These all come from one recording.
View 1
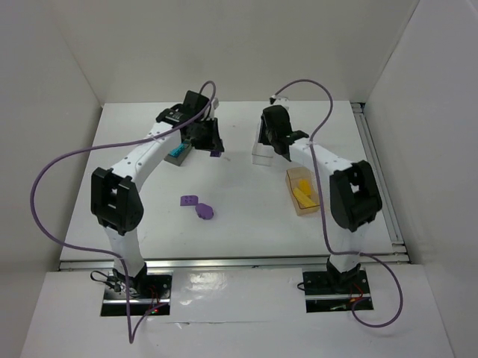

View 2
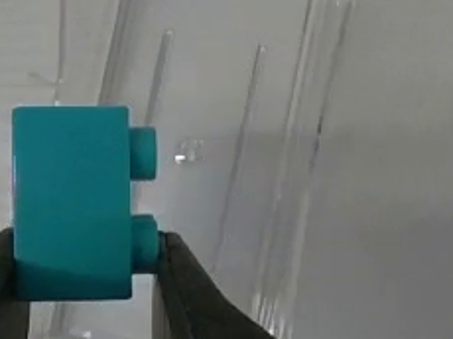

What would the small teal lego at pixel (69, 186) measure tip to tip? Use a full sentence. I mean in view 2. The object referred to as the small teal lego at pixel (69, 186) is roughly 0.033 metres long.
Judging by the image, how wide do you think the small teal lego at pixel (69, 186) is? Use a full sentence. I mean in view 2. The small teal lego at pixel (69, 186) is approximately 0.020 metres in width.
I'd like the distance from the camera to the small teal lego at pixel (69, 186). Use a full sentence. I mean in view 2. The camera is separated from the small teal lego at pixel (69, 186) by 0.130 metres.
